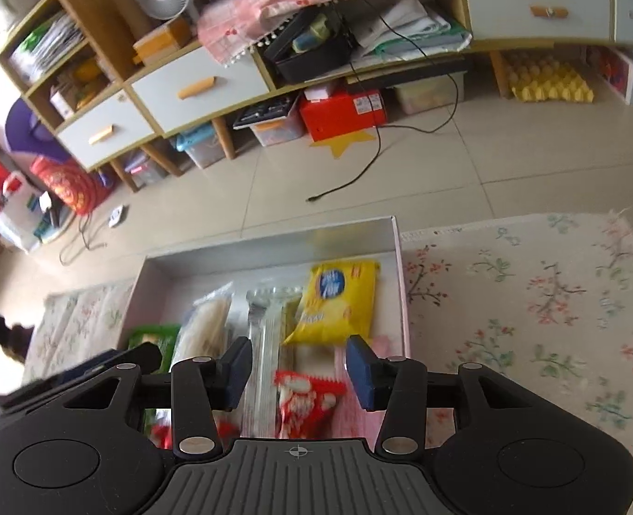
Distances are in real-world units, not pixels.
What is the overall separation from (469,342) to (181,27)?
0.96 m

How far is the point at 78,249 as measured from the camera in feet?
3.72

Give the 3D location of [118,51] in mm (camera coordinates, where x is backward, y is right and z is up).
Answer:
(-743, -557, 595)

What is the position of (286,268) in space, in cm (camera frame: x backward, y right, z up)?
(-31.5, -2.7, -1.0)

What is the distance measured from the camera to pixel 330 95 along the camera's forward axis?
2.828ft

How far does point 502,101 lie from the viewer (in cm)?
82.3

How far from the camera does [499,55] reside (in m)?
0.72

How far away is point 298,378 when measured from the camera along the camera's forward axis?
0.723 ft

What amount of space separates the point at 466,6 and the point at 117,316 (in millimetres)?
924

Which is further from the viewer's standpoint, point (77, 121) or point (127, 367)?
point (77, 121)

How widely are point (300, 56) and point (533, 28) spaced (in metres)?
0.61

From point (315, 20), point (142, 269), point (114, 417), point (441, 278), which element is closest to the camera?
point (114, 417)

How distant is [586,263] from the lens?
8.83 inches

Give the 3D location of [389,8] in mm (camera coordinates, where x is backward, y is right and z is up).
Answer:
(-700, 194, 630)

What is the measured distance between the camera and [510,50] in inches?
33.47

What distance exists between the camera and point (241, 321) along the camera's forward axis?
280 mm

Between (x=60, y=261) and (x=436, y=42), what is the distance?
152.5 cm

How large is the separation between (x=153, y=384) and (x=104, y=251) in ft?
3.90

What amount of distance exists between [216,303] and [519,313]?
0.784 ft

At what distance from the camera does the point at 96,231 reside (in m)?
1.14

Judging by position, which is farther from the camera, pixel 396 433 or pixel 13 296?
pixel 13 296

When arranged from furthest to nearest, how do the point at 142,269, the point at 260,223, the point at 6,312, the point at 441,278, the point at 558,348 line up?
1. the point at 6,312
2. the point at 260,223
3. the point at 142,269
4. the point at 441,278
5. the point at 558,348

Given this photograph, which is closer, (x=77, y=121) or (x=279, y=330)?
(x=279, y=330)
